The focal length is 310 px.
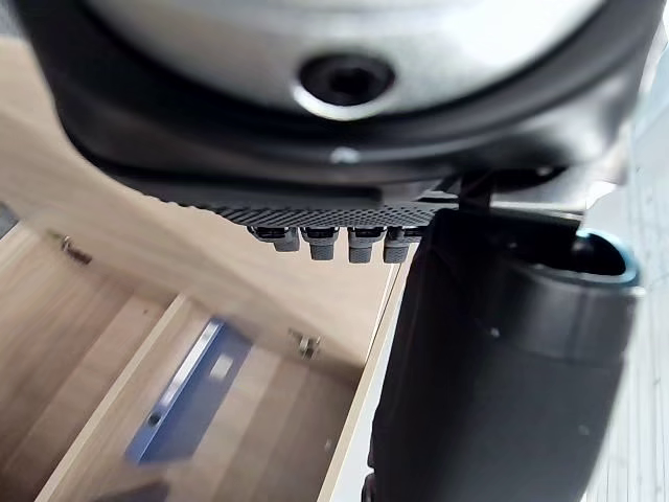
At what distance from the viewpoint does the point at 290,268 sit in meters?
0.358

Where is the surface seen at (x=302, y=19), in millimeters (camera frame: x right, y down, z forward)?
(-6, -32, 40)

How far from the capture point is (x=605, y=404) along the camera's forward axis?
46 mm

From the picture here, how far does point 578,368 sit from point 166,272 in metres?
0.579

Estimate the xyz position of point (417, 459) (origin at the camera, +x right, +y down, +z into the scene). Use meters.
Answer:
(0.013, 0.034, 0.057)

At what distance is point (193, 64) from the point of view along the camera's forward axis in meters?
0.044

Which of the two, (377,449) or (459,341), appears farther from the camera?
(377,449)

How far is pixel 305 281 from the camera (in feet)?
1.208

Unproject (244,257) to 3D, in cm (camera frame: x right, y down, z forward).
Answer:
(-12.7, -1.5, 38.5)

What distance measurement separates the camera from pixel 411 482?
2.32 inches

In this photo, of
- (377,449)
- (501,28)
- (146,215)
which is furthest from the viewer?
(146,215)

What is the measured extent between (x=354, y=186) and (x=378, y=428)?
5.5 cm

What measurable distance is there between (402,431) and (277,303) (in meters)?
0.404

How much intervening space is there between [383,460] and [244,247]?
33.2 cm

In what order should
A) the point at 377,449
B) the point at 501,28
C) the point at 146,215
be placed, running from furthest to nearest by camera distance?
1. the point at 146,215
2. the point at 377,449
3. the point at 501,28

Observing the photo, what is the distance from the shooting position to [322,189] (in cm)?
6.0

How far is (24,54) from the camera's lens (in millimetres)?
261

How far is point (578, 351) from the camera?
4.5 centimetres

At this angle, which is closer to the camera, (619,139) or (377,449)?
(619,139)

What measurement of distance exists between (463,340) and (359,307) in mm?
319

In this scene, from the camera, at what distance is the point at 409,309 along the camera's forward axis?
0.064 m
